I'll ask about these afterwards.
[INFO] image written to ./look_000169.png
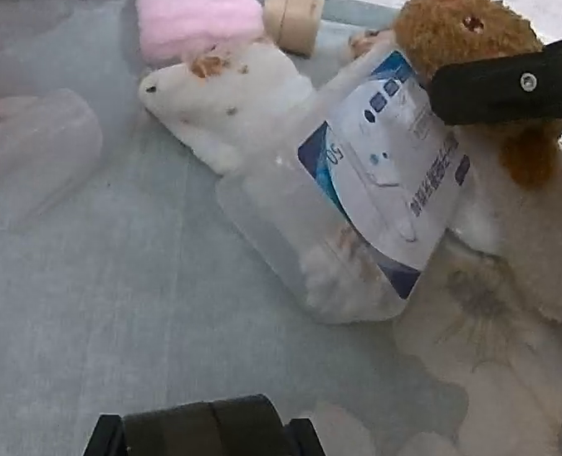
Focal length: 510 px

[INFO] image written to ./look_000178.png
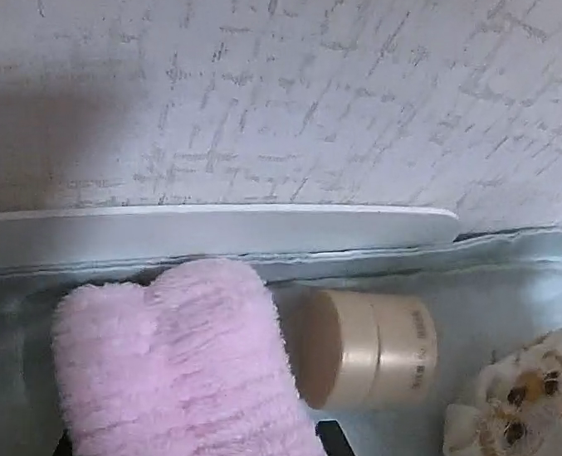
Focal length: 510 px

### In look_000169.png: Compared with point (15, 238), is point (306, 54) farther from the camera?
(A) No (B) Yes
(B)

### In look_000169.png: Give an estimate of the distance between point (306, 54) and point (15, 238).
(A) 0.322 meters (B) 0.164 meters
(B)

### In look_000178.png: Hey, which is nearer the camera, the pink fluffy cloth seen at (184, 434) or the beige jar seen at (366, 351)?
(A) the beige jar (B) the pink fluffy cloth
(B)

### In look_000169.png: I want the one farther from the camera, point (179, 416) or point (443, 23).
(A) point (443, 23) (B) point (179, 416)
(A)

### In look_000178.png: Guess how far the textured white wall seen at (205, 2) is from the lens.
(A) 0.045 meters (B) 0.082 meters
(B)

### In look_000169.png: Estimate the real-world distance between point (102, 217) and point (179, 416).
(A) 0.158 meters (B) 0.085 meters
(B)

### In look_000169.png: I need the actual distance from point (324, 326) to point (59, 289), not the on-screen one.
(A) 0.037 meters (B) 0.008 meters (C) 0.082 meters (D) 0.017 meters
(C)

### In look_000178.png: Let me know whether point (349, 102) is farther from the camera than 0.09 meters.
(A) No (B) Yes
(B)

